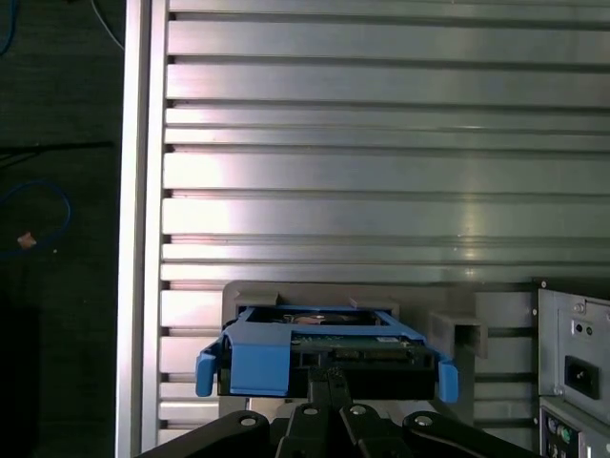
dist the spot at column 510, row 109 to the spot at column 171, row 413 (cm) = 40.1
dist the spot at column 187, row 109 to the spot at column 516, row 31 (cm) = 30.3
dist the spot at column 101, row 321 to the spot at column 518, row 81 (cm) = 119.5
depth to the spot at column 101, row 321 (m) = 1.124
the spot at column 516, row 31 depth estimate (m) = 0.336
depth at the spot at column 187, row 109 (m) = 0.331
